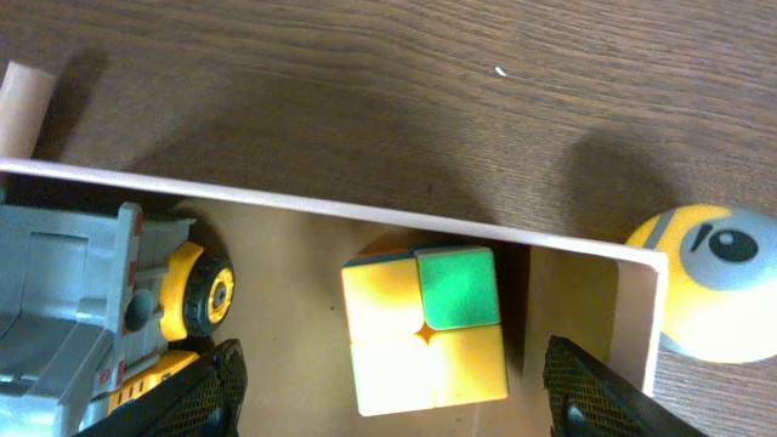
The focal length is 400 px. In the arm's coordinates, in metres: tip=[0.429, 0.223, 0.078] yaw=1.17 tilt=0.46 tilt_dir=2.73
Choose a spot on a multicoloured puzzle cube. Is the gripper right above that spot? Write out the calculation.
Multicoloured puzzle cube: pixel (421, 302)
Spot straight below the gripper: (384, 326)
Gap right in the picture ≈ 0.013 m
Gap up in the picture ≈ 0.008 m
Picture right, in the arm's axes = (cos(yaw), sin(yaw)) = (cos(1.17), sin(1.17)) = (0.390, 0.921)
Picture up, in the arm's axes = (-sin(yaw), cos(yaw)) = (-0.921, 0.390)
Move = gap right · picture right + gap up · picture up = 0.013 · (0.390, 0.921) + 0.008 · (-0.921, 0.390) = (-0.002, 0.015) m
New position = tip + move = (0.429, 0.223) + (-0.002, 0.015) = (0.427, 0.238) m
Distance to move = √((-0.002)² + 0.015²) = 0.015 m
Lined up (within 0.02 m)? 0.015 < 0.02, so yes
